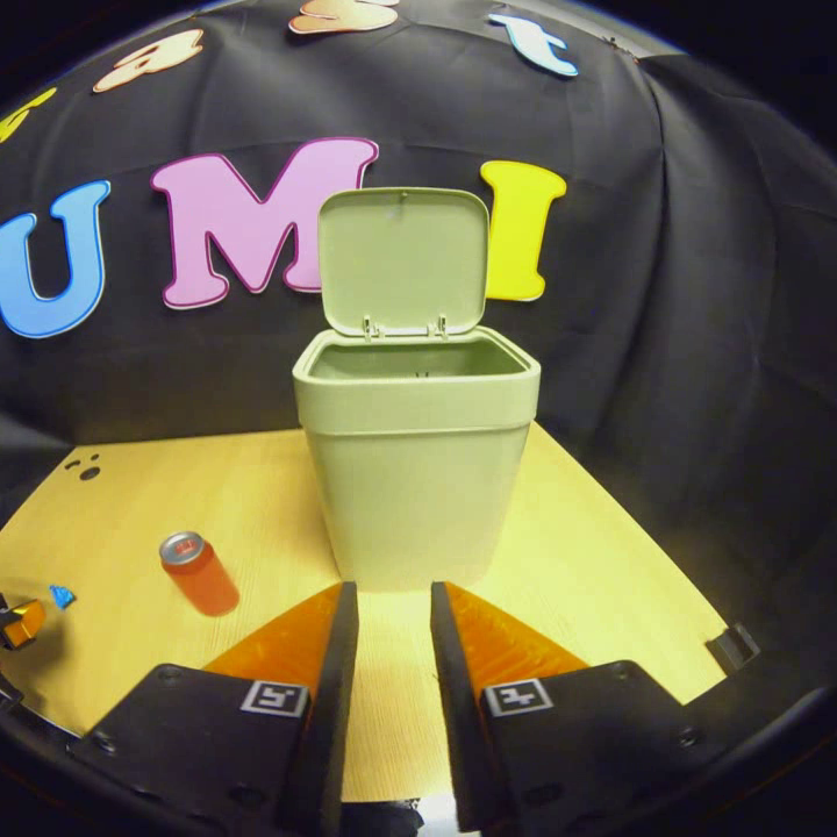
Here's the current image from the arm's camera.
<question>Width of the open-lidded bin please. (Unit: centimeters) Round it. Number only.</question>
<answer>19</answer>
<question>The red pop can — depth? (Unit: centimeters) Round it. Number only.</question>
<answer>31</answer>
